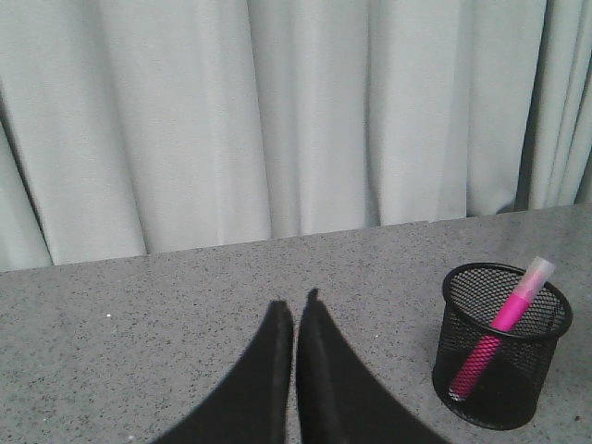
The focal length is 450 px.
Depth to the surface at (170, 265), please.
About 21.5 in.
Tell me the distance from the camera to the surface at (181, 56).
About 19.2 in.
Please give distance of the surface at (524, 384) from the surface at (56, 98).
About 19.1 in.
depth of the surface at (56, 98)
About 18.2 in.
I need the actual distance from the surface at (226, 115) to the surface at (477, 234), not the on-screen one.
About 14.4 in.
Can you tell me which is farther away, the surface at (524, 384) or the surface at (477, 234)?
The surface at (477, 234).
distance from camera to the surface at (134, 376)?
About 15.7 in.
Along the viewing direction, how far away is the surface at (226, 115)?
About 19.6 in.
